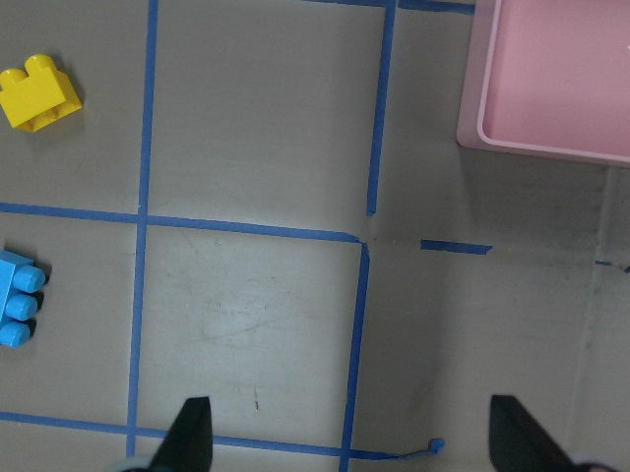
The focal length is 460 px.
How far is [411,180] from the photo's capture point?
471 mm

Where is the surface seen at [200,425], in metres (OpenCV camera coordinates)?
(-0.034, 0.054, 0.131)

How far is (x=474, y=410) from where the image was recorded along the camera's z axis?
49.3 centimetres

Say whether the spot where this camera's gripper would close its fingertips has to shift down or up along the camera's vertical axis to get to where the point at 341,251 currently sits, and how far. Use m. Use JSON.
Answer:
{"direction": "up", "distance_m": 0.043}

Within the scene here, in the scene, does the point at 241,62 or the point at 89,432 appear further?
the point at 89,432

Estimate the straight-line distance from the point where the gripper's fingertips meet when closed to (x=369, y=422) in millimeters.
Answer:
370

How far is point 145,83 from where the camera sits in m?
0.47

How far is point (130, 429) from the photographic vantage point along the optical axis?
1.669ft

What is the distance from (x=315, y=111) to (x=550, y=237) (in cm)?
27.5

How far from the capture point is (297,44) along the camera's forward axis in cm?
46.1

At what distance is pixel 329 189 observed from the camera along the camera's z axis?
475mm

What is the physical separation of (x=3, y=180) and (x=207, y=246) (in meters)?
0.23

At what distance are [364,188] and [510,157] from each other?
15.0 cm

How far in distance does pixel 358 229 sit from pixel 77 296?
1.029ft

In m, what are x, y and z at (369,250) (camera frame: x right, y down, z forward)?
(0.055, 0.013, 0.479)

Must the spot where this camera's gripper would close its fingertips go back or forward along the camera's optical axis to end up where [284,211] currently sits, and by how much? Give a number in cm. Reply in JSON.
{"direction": "forward", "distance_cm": 31.9}

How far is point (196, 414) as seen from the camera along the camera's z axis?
0.432 ft

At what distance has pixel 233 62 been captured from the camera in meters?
0.47

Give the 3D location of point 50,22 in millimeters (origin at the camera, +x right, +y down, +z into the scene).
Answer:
(-275, -223, 468)

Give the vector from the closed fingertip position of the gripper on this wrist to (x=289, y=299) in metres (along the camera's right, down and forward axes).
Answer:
(-0.042, 0.008, 0.327)

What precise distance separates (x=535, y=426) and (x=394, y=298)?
362mm

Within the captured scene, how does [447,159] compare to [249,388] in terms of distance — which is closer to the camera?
[447,159]

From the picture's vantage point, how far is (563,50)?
0.45 meters

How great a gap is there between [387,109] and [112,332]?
0.38m
